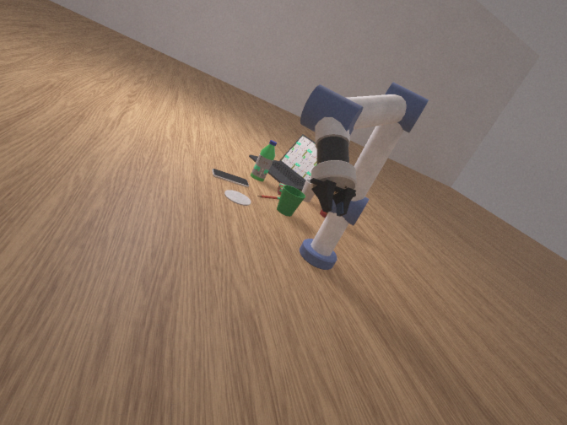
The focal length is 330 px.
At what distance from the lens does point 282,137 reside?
2.59 meters

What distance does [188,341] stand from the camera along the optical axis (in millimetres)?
555

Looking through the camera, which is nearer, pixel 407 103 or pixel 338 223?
pixel 407 103

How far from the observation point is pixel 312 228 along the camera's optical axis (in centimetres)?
122.2

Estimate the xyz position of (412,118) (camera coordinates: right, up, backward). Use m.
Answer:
(0.307, 0.225, -0.763)

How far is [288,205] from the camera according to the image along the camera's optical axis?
118.9 centimetres

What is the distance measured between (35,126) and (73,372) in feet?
2.69

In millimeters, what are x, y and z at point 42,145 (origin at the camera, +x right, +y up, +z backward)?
(-630, 178, -901)

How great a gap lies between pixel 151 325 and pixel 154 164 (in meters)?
0.69

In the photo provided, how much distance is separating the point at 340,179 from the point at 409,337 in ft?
1.73

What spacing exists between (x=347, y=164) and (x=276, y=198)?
0.74 m

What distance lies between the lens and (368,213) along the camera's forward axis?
174.8 cm

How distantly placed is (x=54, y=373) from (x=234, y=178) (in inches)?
36.73

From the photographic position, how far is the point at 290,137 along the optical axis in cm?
276.7

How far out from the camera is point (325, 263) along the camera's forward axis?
3.146ft

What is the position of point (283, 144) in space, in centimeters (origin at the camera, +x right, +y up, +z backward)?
(0.1, 49.2, -236.4)

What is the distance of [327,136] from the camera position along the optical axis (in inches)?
24.31

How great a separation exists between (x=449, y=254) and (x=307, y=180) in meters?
0.93

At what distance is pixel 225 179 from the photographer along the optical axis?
1.25 metres
